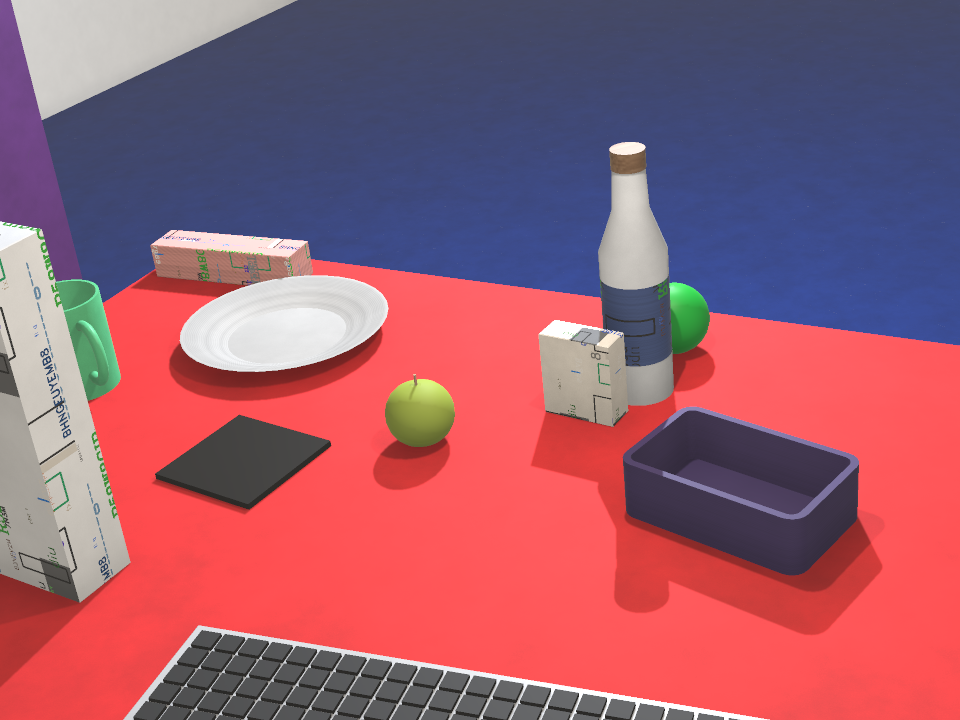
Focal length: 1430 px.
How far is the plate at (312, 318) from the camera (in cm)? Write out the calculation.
True span ≈ 21.1 cm
Endpoints: (180, 339), (387, 307)
Span in pixels = √((387 - 180)² + (339 - 307)²) = 209 px
Depth = focal length · true span / span in pixels = 1430 · 21.1 / 209 = 144.4 cm
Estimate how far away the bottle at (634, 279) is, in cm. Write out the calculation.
True span ≈ 23.7 cm
Endpoints: (626, 142), (642, 405)
Span in pixels = √((642 - 626)² + (405 - 142)²) = 263 px
Depth = focal length · true span / span in pixels = 1430 · 23.7 / 263 = 128.9 cm
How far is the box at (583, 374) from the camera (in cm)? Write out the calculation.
True span ≈ 8.5 cm
Endpoints: (580, 325), (586, 420)
Span in pixels = √((586 - 580)² + (420 - 325)²) = 95 px
Depth = focal length · true span / span in pixels = 1430 · 8.5 / 95 = 127.9 cm
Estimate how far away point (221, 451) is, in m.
1.268
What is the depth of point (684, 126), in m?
3.732
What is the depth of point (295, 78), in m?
4.465
